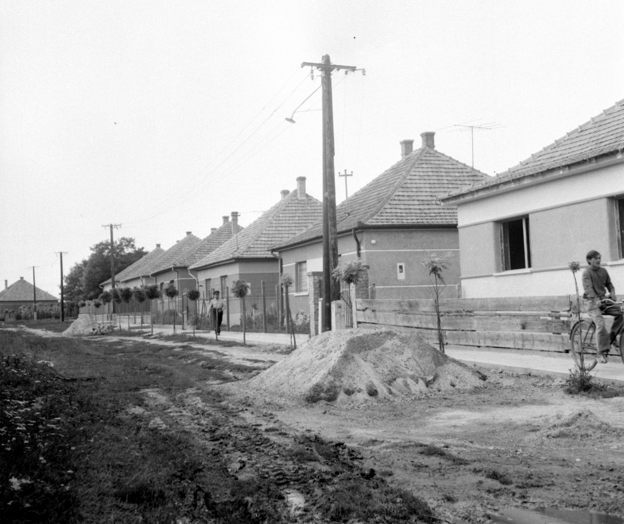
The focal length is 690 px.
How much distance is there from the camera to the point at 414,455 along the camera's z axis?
625 centimetres

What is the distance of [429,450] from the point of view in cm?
632

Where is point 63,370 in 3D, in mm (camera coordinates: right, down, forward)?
(-5468, 2384, 15156)

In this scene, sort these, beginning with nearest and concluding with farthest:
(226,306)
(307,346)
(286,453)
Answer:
(286,453) → (307,346) → (226,306)

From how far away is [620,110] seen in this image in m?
16.9

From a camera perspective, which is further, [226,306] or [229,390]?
[226,306]

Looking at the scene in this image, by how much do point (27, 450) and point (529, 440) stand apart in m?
4.62

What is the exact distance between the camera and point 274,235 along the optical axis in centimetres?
3941

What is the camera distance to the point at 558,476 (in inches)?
211

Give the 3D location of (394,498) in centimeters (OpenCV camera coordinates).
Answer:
(57, 164, 477)

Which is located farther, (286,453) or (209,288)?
(209,288)

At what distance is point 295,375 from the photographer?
11102 mm

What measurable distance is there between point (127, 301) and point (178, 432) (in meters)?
42.9

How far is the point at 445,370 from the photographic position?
36.3ft

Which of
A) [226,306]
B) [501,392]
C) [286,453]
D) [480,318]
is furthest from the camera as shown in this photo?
[226,306]

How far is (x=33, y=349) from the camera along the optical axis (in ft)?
73.1

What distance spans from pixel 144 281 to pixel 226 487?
63725 millimetres

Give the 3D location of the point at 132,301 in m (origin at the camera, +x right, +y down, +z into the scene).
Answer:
(-16.24, 3.53, 62.31)

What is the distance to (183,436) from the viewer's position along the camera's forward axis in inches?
284

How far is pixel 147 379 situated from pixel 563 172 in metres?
10.4

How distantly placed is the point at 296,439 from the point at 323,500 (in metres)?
2.37

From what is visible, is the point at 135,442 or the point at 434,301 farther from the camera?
the point at 434,301

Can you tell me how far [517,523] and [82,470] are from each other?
9.85 ft
